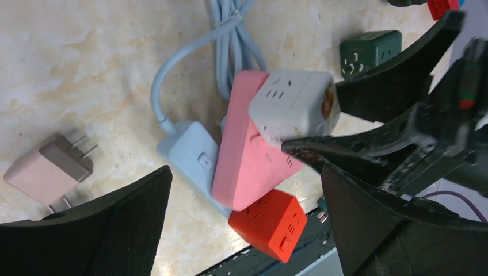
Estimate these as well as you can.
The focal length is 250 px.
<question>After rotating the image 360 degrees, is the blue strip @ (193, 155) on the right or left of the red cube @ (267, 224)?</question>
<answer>left</answer>
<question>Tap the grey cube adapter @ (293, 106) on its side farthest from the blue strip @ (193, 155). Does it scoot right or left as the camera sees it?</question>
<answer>left</answer>
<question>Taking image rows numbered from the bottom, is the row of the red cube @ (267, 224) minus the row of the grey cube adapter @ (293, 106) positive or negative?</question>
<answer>negative</answer>
